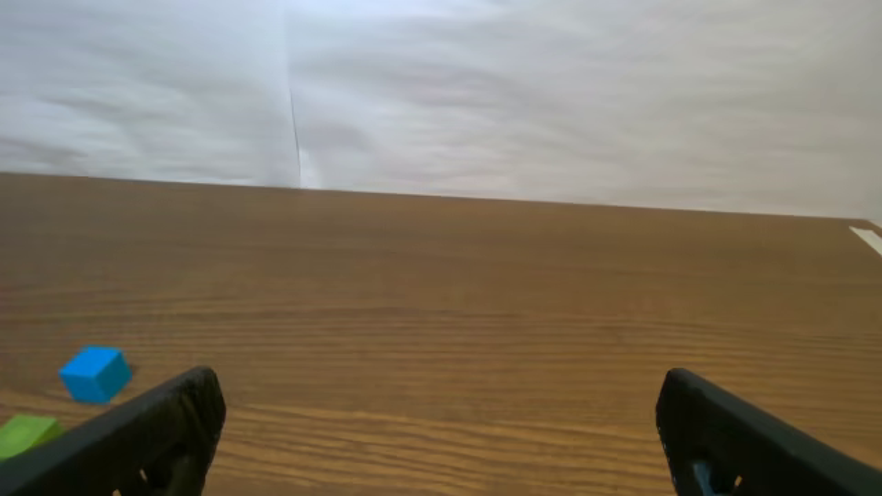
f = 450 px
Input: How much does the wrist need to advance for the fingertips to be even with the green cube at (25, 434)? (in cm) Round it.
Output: 10 cm
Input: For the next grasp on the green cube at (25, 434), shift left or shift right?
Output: left
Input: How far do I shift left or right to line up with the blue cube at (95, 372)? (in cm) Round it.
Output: 24 cm left
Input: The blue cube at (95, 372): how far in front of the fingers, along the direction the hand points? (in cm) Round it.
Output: 15 cm
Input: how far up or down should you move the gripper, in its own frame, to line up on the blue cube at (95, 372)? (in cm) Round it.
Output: 14 cm down
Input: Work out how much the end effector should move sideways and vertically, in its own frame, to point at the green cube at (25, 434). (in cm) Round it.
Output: 24 cm left and 14 cm down
